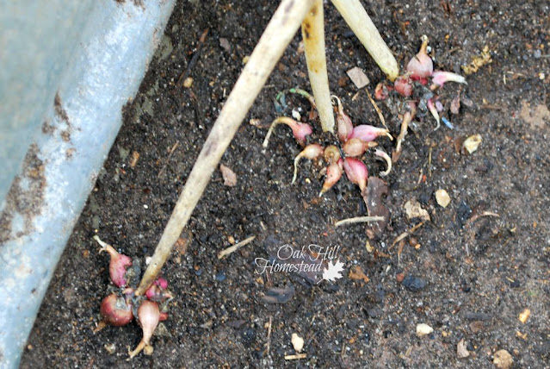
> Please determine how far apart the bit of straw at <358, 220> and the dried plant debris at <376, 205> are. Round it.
0.01 metres
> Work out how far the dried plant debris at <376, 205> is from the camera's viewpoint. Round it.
0.41 metres
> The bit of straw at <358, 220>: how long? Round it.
0.02 metres
